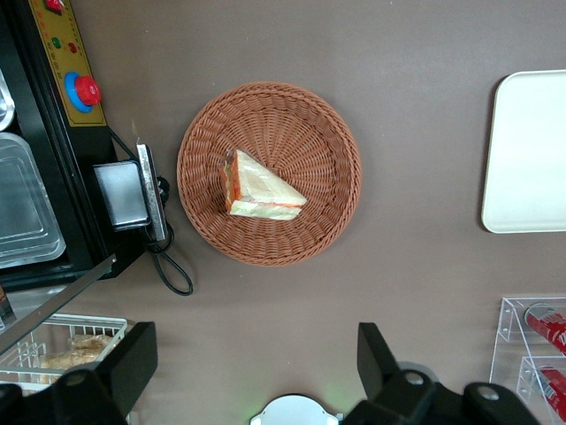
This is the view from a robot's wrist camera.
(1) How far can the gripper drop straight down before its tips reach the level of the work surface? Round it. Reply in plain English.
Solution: The tool tip's height over the work surface is 45 centimeters.
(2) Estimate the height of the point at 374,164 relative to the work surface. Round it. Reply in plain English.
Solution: The point at 374,164 is 0 centimeters above the work surface.
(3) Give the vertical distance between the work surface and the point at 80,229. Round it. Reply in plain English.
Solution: The point at 80,229 is 14 centimeters above the work surface.
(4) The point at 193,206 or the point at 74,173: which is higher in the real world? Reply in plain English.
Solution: The one that's higher is the point at 74,173.
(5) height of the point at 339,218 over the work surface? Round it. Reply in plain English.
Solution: The point at 339,218 is 5 centimeters above the work surface.
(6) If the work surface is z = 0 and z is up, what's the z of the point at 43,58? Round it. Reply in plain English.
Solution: Measured up from the work surface, the point at 43,58 is at 13 centimeters.
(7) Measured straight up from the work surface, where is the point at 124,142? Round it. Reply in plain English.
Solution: Measured up from the work surface, the point at 124,142 is at 0 centimeters.
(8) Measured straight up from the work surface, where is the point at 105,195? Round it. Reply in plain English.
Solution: Relative to the work surface, the height of the point at 105,195 is 7 centimeters.
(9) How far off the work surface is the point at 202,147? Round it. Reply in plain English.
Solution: The point at 202,147 is 3 centimeters above the work surface.
